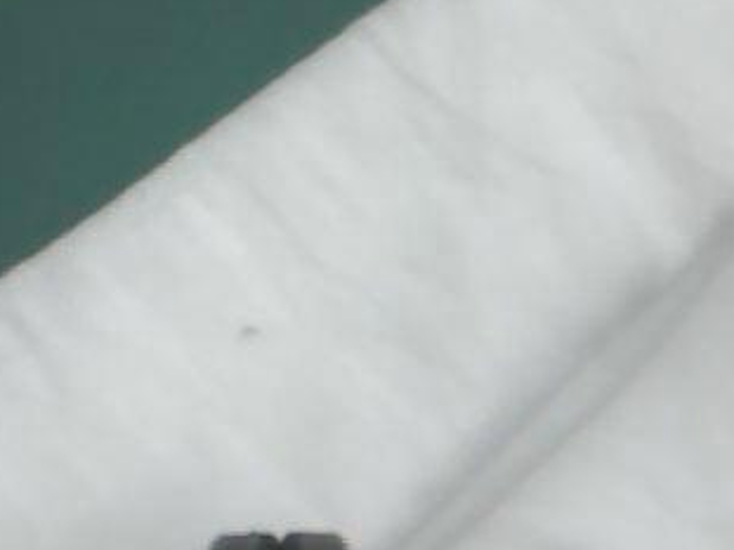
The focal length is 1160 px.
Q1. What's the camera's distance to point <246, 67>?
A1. 17.8 centimetres.

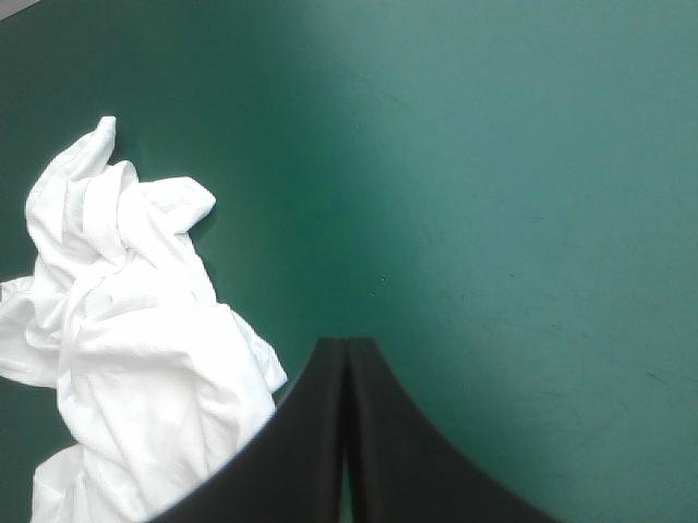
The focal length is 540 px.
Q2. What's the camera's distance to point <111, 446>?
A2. 37.1 centimetres.

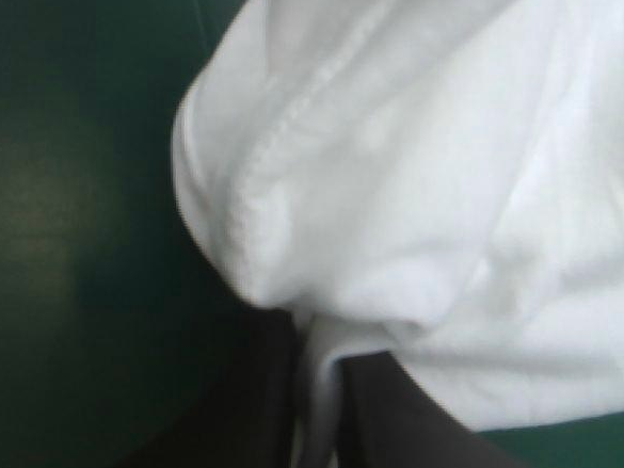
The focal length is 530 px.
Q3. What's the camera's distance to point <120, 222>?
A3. 10.1 centimetres.

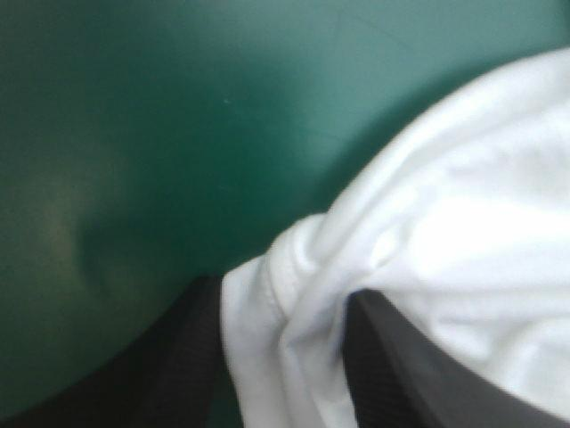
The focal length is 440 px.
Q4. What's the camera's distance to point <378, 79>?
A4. 10.5 centimetres.

